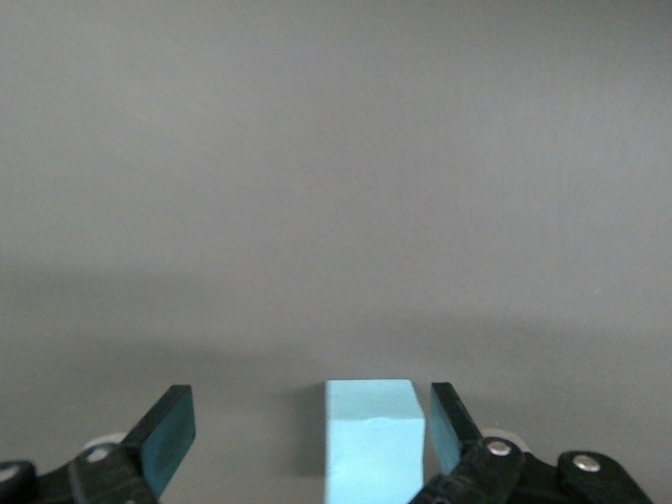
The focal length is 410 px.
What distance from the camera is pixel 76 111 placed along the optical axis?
27.9 centimetres

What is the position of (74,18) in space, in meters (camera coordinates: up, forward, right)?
(0.161, 0.273, -0.179)

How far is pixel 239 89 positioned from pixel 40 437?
0.297m

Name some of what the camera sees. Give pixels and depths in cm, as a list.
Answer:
- small light sky-blue foam-like cube (373,439): 25.6 cm

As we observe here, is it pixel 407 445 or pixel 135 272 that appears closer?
pixel 407 445

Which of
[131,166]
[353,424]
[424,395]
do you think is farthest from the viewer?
[424,395]

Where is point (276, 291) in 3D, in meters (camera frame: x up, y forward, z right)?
(-0.025, 0.293, -0.045)

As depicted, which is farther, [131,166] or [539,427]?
[539,427]

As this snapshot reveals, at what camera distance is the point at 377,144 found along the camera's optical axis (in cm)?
28.3

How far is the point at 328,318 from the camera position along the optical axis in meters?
0.296

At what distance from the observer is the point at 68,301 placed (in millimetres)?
294

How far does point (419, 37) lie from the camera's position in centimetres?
27.5

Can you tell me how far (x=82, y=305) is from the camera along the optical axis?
11.59 inches

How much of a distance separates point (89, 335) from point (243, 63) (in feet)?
0.736

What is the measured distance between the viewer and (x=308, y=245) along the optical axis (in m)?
0.290

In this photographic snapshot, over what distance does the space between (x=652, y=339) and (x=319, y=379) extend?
252 millimetres

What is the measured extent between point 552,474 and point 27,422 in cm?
35.8

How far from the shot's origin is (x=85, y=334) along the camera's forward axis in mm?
297
